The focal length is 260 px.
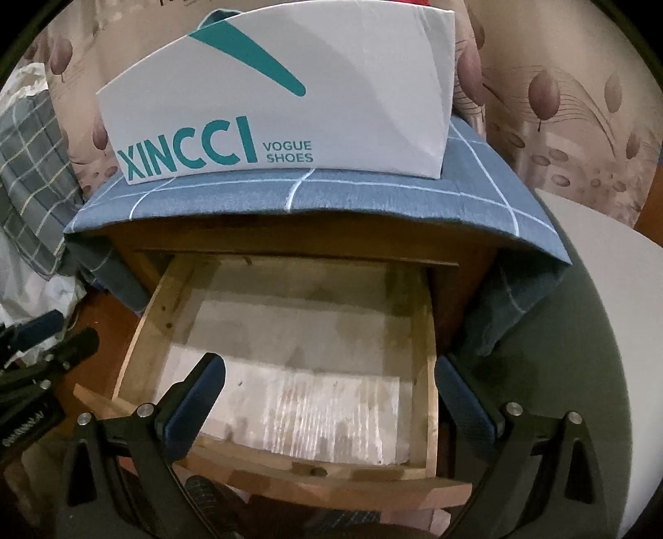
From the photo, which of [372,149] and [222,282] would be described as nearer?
[372,149]

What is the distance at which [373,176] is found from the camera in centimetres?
14.5

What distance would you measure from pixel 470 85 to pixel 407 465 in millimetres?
449

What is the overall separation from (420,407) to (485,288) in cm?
13.7

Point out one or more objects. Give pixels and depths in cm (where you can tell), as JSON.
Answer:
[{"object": "wooden drawer", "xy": [427, 331], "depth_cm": 25.7}, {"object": "white XINCCI shoe box", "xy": [289, 95], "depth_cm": 11.6}, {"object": "blue checked cloth", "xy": [373, 194], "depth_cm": 12.3}, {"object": "leaf-patterned curtain", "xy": [580, 124]}, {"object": "pale liner sheet", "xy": [289, 393], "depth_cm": 28.8}]

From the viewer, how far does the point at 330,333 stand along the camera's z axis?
33.4 cm

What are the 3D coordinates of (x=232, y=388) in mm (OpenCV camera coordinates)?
(-128, 135, 291)

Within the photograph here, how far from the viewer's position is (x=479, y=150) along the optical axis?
0.18 metres

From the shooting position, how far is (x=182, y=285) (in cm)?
36.1

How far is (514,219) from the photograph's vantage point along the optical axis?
0.12 meters

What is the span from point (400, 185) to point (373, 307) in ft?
0.79

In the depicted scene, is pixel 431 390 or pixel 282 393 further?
pixel 282 393

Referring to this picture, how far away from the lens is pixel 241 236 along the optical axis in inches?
8.51

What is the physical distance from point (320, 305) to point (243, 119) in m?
0.27

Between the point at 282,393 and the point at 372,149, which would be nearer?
the point at 372,149

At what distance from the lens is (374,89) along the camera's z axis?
107mm

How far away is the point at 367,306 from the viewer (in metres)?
0.36

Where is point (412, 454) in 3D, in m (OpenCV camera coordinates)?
(0.086, 0.183, 0.219)
